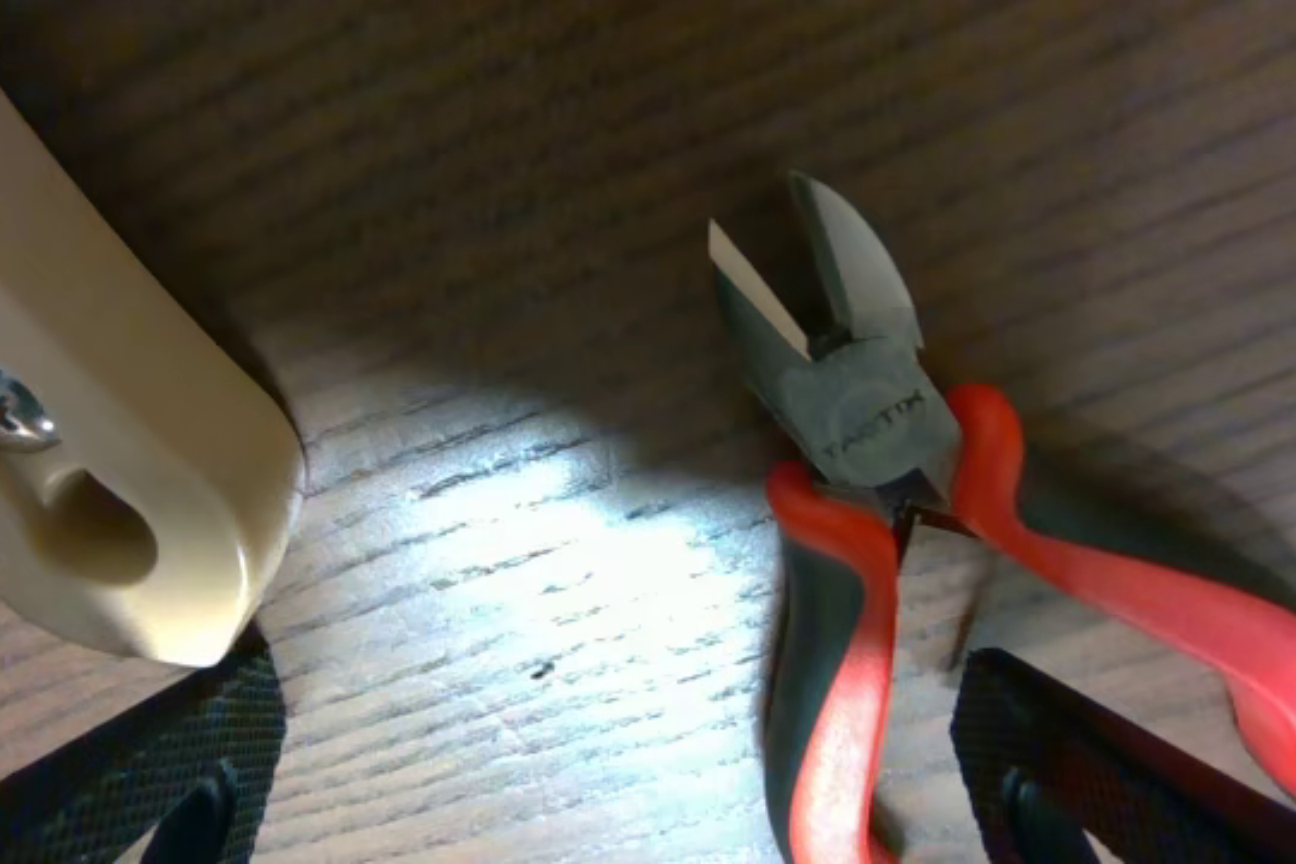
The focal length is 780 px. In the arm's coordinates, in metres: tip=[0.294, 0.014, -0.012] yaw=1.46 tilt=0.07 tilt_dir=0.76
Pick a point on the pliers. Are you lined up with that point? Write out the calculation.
Pliers: pixel (915, 452)
Going straight down, the gripper lands at: (609, 686)
Error right in the picture ≈ 0.028 m
Error up in the picture ≈ 0.040 m
Picture right, in the arm's axes = (cos(yaw), sin(yaw)) = (cos(1.46), sin(1.46)) = (0.111, 0.994)
Picture up, in the arm's axes = (-sin(yaw), cos(yaw)) = (-0.994, 0.111)
Move = error right · picture right + error up · picture up = 0.028 · (0.111, 0.994) + 0.040 · (-0.994, 0.111) = (-0.037, 0.032) m
Goal = tip + move = (0.294, 0.014) + (-0.037, 0.032) = (0.257, 0.046) m
Distance to move = √((-0.037)² + 0.032²) = 0.049 m
Lined up (within 0.02 m)? 0.049 ≥ 0.02, so no
